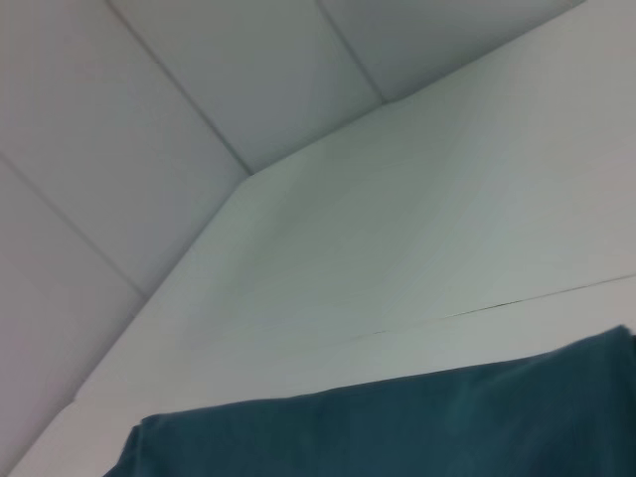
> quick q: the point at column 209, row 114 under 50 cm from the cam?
no
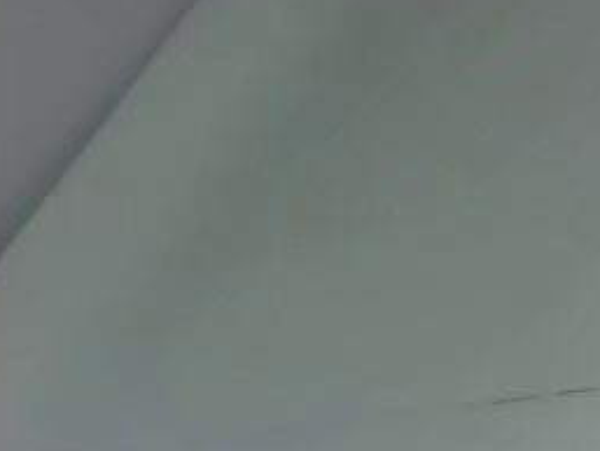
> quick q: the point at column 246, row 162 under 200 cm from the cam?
yes
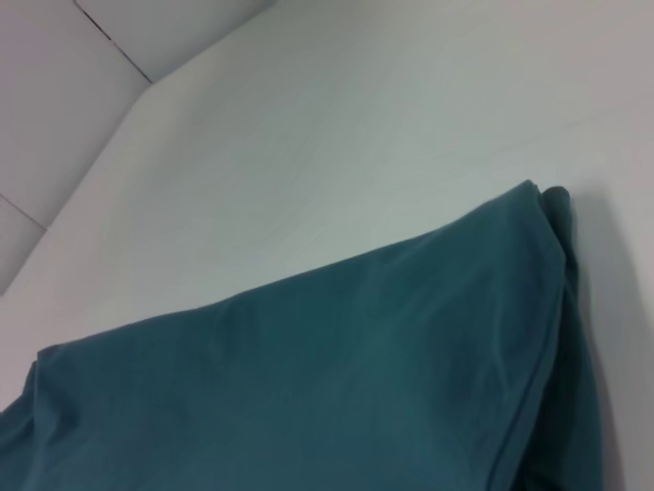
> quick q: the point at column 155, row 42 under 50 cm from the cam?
no
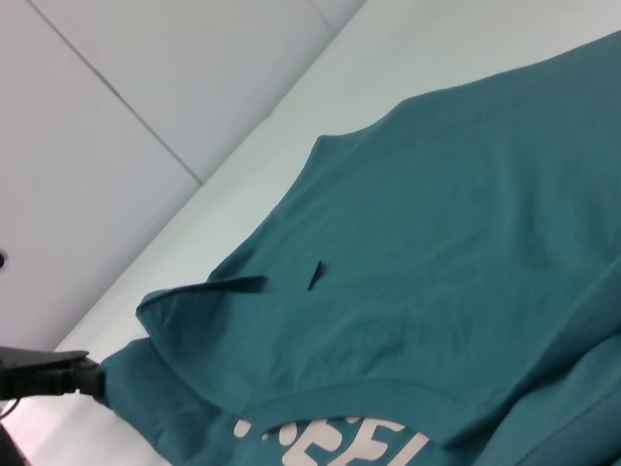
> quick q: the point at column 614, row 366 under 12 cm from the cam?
no
